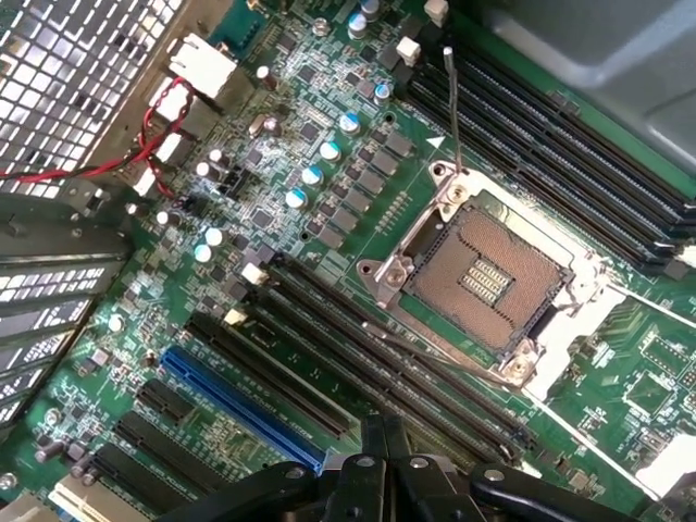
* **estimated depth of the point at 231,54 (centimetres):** 20
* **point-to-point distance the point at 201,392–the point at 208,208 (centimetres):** 9
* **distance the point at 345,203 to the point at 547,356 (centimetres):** 11
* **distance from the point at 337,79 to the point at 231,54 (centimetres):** 5
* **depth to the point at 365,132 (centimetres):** 20
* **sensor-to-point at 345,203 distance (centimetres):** 20
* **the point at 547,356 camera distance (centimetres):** 19
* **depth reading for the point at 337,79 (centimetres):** 20
